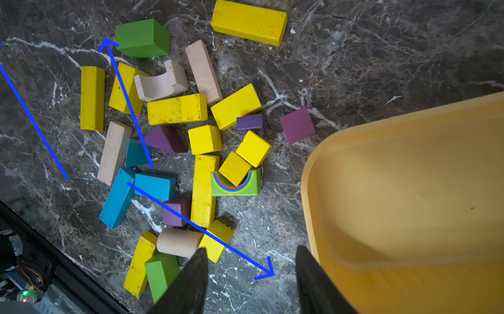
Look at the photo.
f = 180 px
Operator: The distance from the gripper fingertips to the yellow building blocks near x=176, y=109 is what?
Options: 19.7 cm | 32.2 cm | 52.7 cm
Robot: 19.7 cm
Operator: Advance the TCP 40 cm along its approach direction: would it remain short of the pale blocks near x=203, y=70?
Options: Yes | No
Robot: No
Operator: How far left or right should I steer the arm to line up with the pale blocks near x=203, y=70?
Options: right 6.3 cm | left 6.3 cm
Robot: left 6.3 cm
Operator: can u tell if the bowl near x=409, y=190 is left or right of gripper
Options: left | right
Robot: right
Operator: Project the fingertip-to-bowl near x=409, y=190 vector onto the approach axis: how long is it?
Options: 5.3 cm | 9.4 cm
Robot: 9.4 cm
